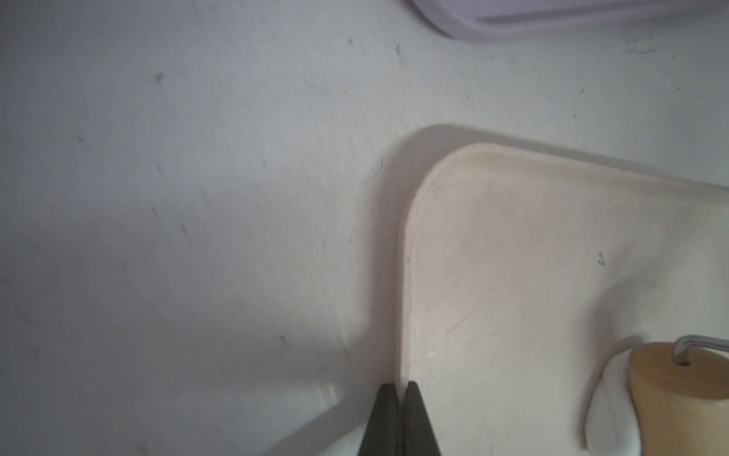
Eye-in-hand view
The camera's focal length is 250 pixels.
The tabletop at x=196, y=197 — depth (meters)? 0.07 m.
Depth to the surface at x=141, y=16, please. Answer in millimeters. 64 mm.
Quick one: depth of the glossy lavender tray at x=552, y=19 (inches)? 4 in.
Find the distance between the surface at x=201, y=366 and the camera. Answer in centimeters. 8 cm.
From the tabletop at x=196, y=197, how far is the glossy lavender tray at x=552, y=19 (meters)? 0.15 m.
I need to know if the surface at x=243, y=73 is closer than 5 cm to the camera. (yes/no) No.
